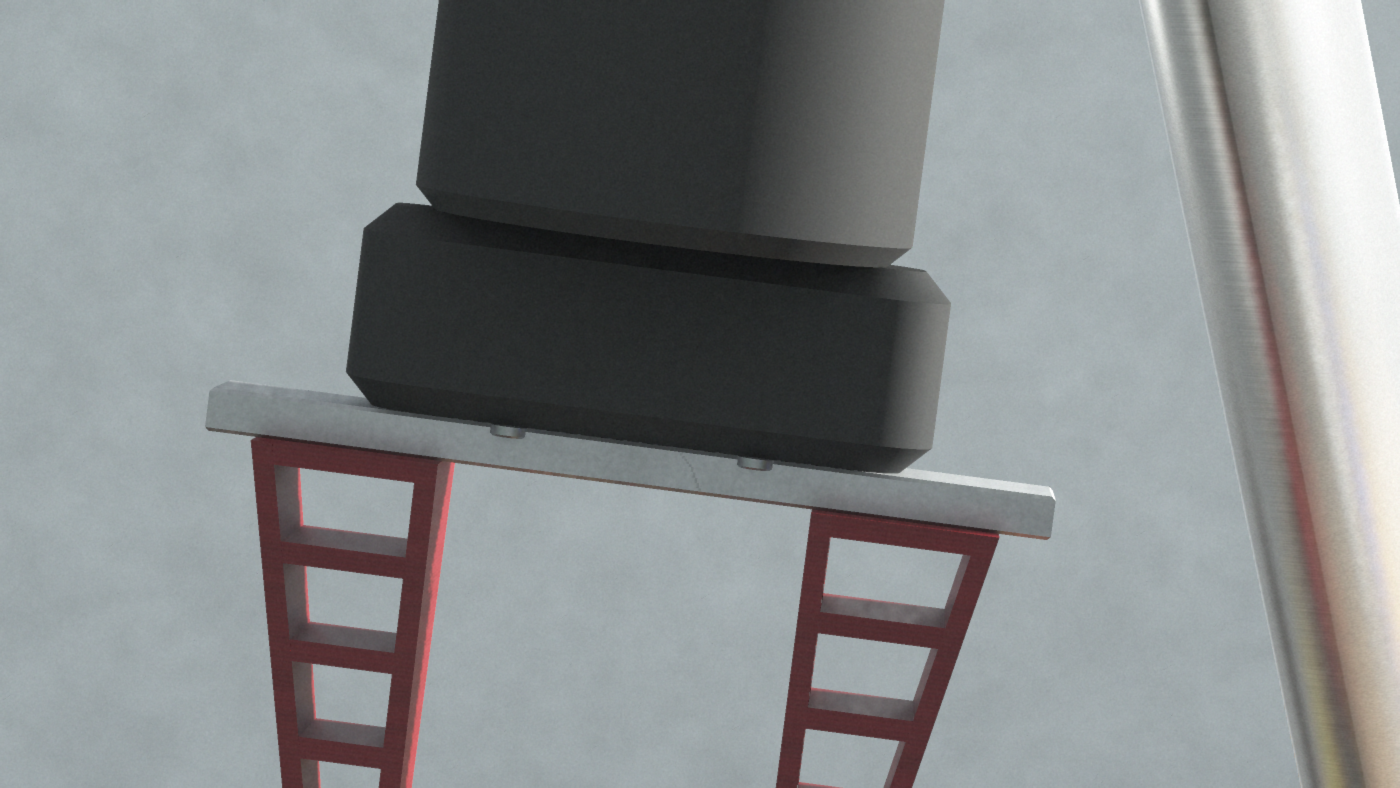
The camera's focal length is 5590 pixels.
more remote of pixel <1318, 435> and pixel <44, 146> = pixel <44, 146>
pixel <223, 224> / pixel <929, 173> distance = 0.45 m
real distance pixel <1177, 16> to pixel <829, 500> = 0.38 m
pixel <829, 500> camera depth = 0.76 m
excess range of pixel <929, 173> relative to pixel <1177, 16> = 2.36 m
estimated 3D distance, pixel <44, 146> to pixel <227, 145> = 0.12 m
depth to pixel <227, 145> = 3.53 m
